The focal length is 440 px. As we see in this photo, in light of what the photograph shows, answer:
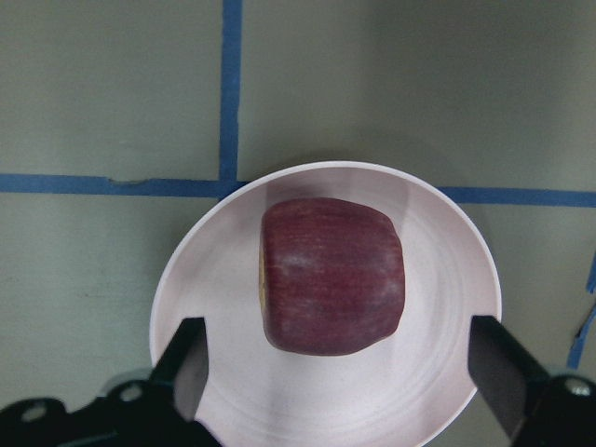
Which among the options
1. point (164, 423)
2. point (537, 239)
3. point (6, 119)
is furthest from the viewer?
point (537, 239)

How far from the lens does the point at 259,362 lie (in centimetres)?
26.4

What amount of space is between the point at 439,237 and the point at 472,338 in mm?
110

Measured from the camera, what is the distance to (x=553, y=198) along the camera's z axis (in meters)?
0.27

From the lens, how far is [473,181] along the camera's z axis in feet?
0.83

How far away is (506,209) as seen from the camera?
0.26 m

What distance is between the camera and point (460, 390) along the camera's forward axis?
0.27 metres

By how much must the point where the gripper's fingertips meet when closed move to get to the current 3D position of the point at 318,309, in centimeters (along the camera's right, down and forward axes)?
(-0.6, -0.2, 2.2)

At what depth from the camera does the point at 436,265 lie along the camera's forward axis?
0.26m

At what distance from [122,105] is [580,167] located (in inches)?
10.33

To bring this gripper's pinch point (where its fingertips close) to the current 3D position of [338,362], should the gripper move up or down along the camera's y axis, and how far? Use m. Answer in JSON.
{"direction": "down", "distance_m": 0.049}

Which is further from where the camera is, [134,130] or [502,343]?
[134,130]

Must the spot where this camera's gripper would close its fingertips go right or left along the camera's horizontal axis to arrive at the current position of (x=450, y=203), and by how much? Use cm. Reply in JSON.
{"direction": "right", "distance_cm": 6.4}

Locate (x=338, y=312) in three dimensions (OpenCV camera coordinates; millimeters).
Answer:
(14, 38, 182)

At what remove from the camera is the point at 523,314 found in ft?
0.93

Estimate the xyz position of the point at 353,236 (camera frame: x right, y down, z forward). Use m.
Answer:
(0.021, 0.006, 0.188)

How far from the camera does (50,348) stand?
24.9cm

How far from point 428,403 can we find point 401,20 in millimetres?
225

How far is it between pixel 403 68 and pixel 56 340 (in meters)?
0.25

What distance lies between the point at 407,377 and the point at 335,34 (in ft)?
0.69

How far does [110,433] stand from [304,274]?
0.10 metres

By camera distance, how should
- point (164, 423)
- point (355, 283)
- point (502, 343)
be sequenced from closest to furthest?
1. point (164, 423)
2. point (502, 343)
3. point (355, 283)

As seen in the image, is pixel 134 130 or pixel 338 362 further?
pixel 338 362

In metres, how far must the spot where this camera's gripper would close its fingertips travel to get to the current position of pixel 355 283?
0.03

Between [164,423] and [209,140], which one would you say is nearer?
[164,423]

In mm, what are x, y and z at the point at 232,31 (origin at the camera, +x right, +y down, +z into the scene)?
(-37, -95, 217)

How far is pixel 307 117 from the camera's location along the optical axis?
0.23 metres
